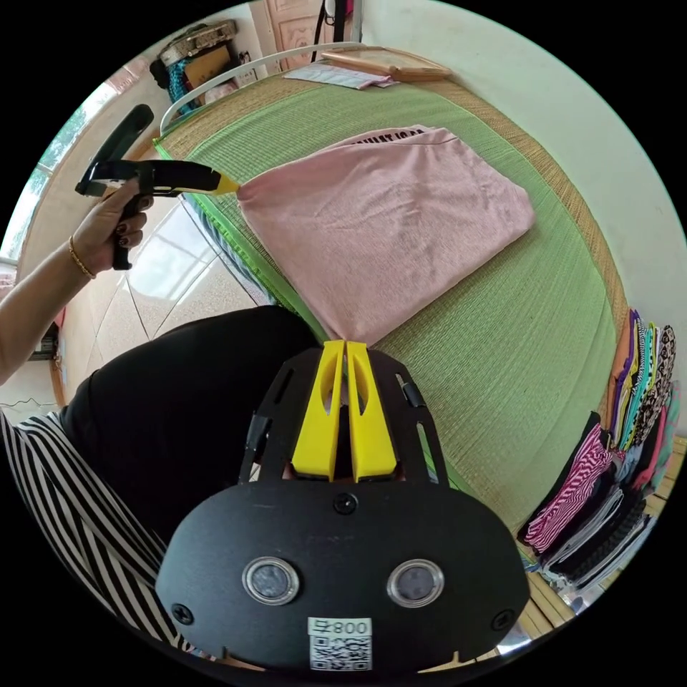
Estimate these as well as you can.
The spot at pixel (429, 293) has a depth from the camera of twenty-three centimetres.
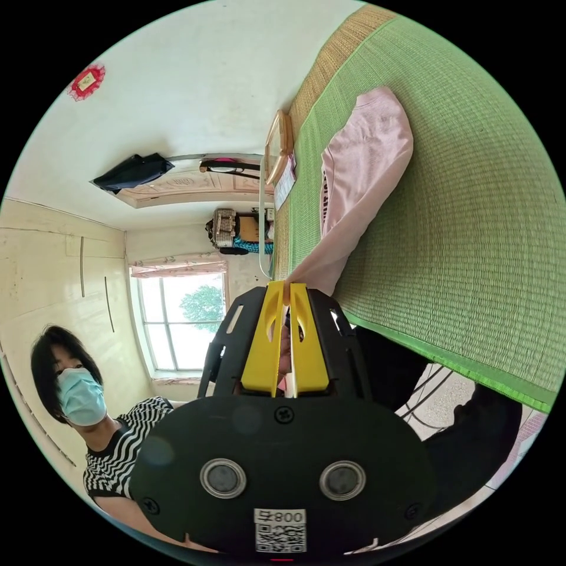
The spot at pixel (315, 209) has a depth from the camera of forty-eight centimetres.
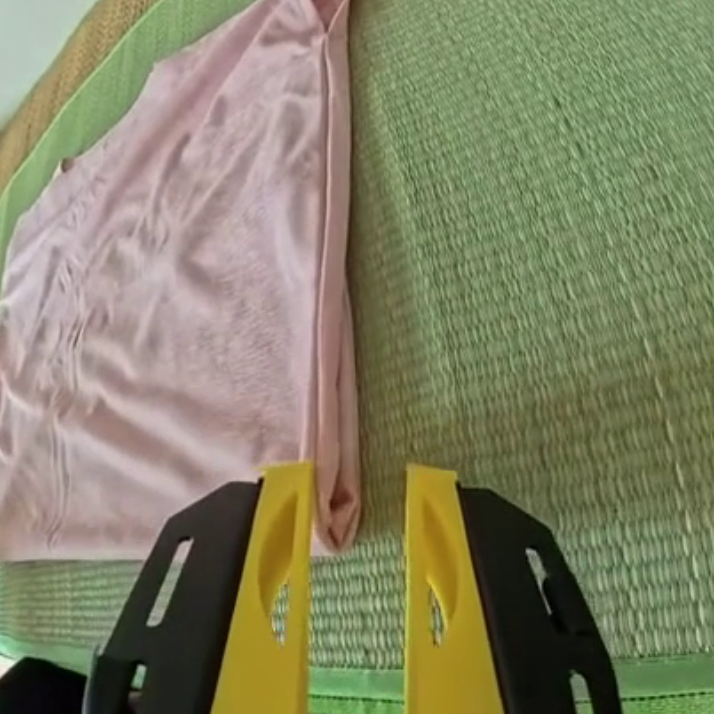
The spot at pixel (221, 402) has a depth from the camera of twenty-six centimetres.
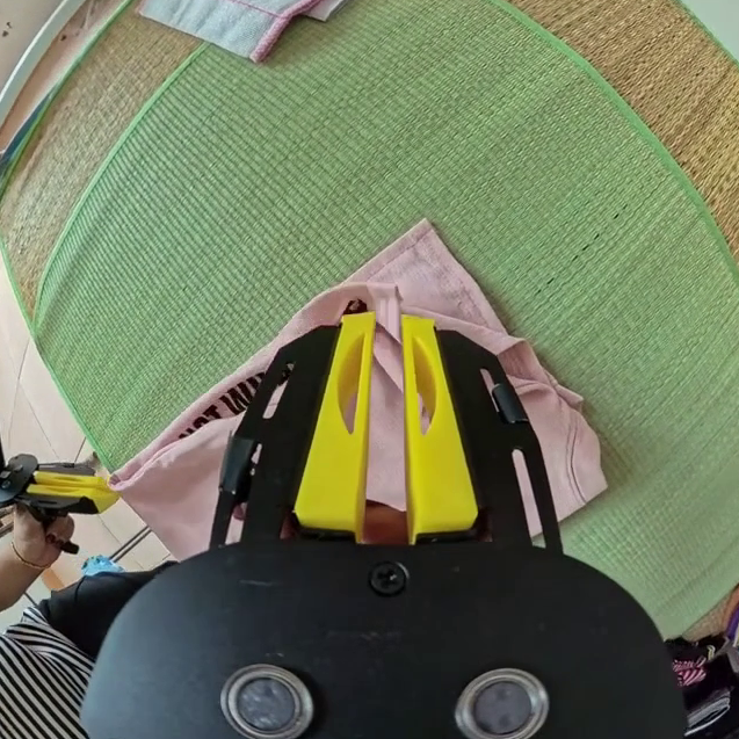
The spot at pixel (222, 65) has a depth from the camera of twenty-two centimetres.
